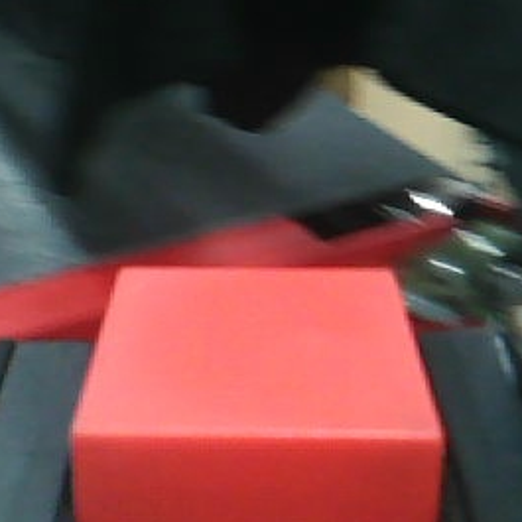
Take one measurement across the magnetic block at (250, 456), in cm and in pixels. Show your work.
True size ≈ 3.5 cm
Edges: (73, 456), (442, 456)
Apparent size = 442 - 73 = 369 px
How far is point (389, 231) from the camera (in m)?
0.691
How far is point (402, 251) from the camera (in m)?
0.693
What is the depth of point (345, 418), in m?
0.084
